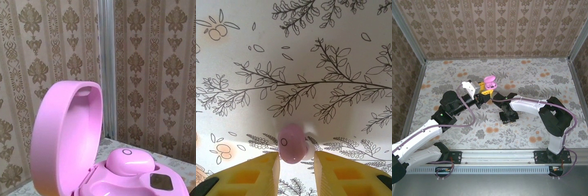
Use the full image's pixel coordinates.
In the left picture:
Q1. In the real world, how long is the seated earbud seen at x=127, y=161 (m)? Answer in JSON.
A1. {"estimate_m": 0.020}

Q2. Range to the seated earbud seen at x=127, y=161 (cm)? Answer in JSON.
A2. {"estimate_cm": 9.4}

